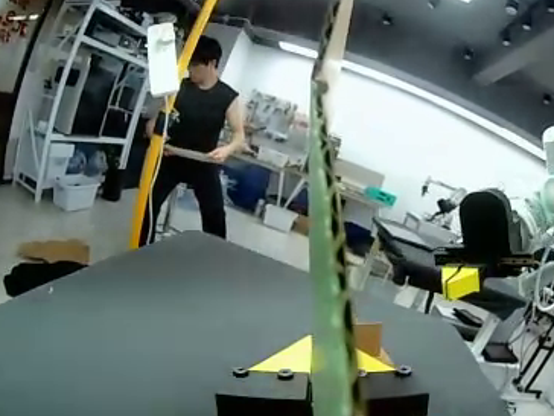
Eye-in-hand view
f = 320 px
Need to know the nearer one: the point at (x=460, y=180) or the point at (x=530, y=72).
The point at (x=530, y=72).
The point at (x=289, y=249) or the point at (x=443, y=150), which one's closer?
The point at (x=289, y=249).
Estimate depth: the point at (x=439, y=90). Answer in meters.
4.07 m.
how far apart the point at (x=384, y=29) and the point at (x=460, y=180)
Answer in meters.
2.60 m.
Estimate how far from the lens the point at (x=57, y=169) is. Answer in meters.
2.39 m.
